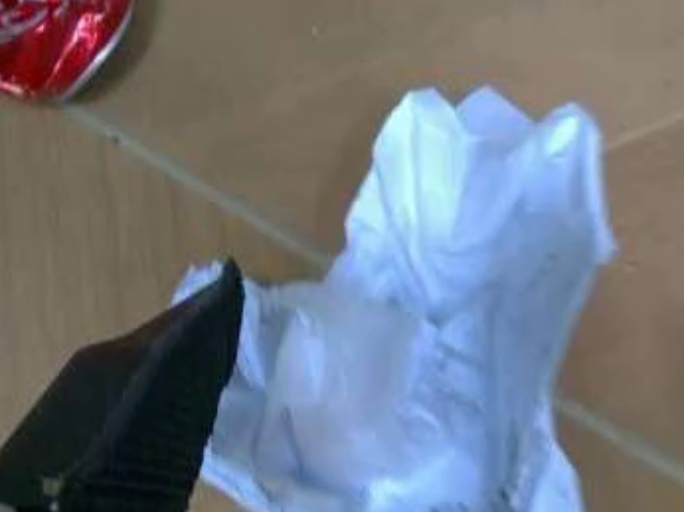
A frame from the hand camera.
Prompt: camera to point 97,422 distance pls
Response: Approximately 8.5 cm

Prompt: From the viewpoint of this shot, is point 261,159 under 20 cm away? True or false?
Response: False

Prompt: Looking at this photo, what's the depth of point 623,172?
Response: Approximately 21.9 cm

Prompt: Point 455,70 and point 97,422: distance?
Response: Approximately 18.7 cm

Prompt: Can you tell how far point 129,200 is from the camera?
Response: Approximately 24.5 cm

Prompt: Please estimate how far point 171,285 lies from point 623,172.
Response: Approximately 16.4 cm

